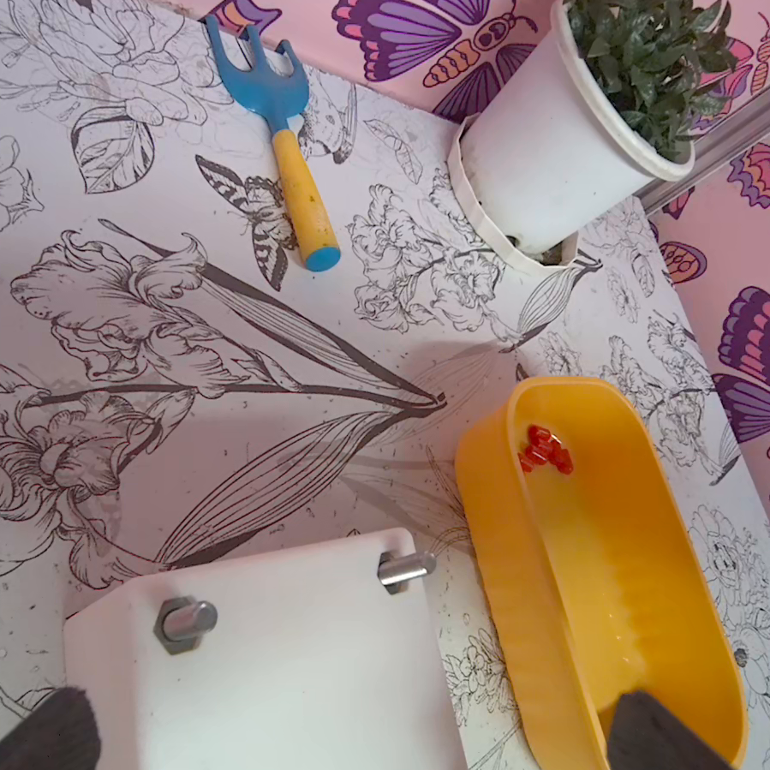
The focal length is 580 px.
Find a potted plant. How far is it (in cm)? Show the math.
Pixel: (581, 131)
Endpoints: (528, 59), (691, 153)
Size in the image = √((691 − 528)² + (153 − 59)²) = 188 px
Actual size ≈ 15.0 cm
Depth = focal length × actual size / size in the image = 580 × 15.0 / 188 = 46.3 cm
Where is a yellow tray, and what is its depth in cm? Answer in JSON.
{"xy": [593, 581], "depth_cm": 44.4}
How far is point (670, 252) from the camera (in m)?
0.81
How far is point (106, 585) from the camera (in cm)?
25.8
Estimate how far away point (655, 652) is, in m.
0.43
